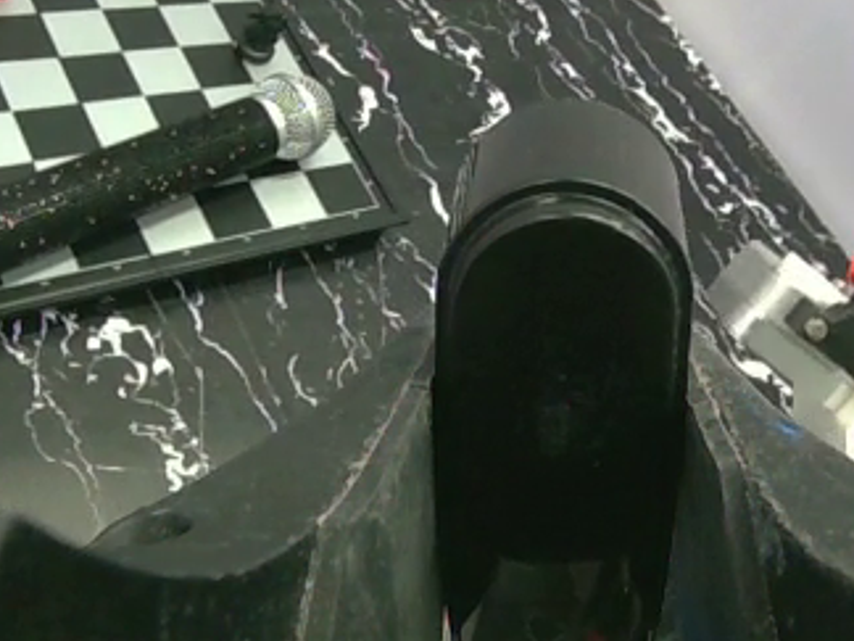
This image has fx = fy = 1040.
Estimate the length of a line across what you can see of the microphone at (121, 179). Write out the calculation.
Real span ≈ 3.7 cm
Opposite edges: (108, 145), (135, 214)
Span in pixels = sqrt((135 - 108)^2 + (214 - 145)^2) = 74 px
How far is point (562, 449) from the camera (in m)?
0.118
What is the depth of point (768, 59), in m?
0.949
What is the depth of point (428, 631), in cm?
12.3
